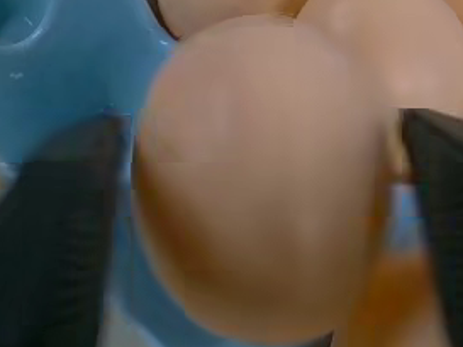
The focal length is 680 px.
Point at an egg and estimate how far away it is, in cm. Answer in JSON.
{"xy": [260, 148], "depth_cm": 8.9}
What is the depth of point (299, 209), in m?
0.09
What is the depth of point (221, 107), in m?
0.09
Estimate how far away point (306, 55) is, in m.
0.10
